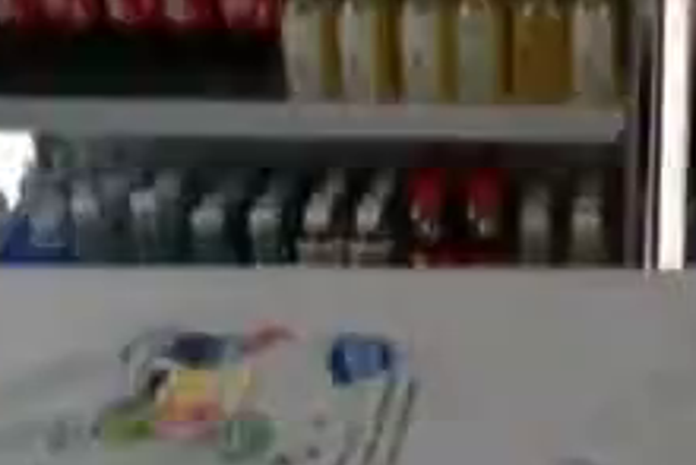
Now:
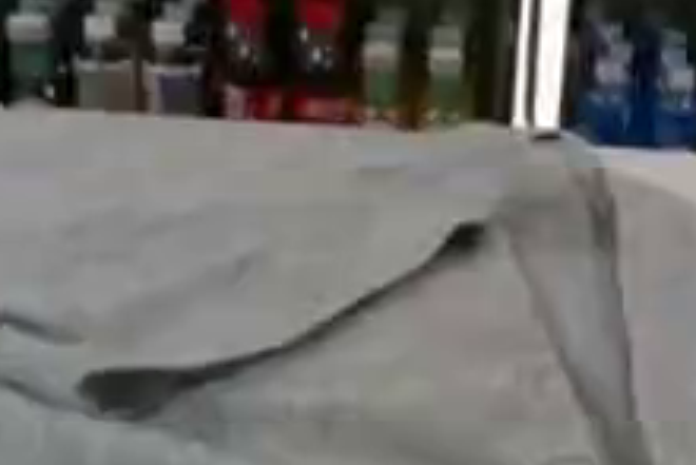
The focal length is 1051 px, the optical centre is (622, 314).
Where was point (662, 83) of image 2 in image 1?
out of view
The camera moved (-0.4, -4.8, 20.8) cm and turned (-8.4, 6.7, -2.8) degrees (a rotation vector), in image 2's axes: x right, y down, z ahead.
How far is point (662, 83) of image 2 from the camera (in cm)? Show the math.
Match in image 1: out of view, so can't triangulate
Depth ≈ 117.7 cm
